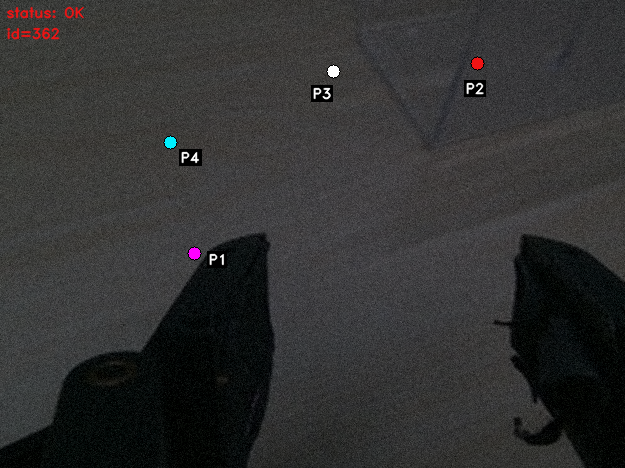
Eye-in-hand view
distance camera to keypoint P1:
6.5 inches
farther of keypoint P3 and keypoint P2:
keypoint P3
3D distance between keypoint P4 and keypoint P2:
4.0 inches
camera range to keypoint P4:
7.4 inches
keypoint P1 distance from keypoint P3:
3.7 inches
